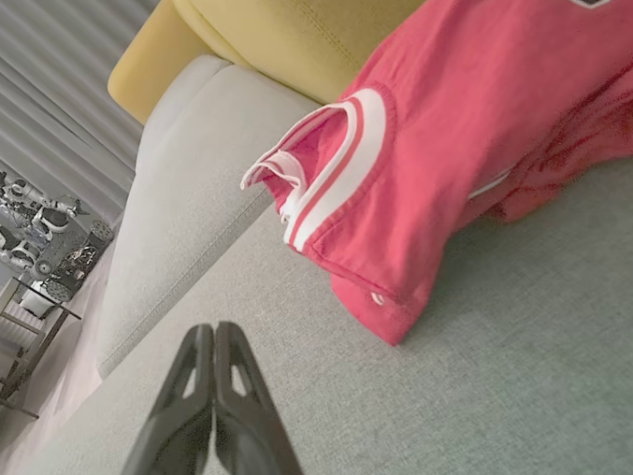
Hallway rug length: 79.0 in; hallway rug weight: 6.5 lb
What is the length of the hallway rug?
79.0 in

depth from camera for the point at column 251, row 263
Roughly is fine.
Somewhere near 39 cm.

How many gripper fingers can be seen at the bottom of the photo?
Two

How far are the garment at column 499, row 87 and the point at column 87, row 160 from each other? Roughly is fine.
Estimated: 391 cm.

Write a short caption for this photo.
A red and white garment on a grey sofa

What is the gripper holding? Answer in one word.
Nothing

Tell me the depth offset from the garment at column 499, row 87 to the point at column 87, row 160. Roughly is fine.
The point at column 87, row 160 is farther by 336 cm.

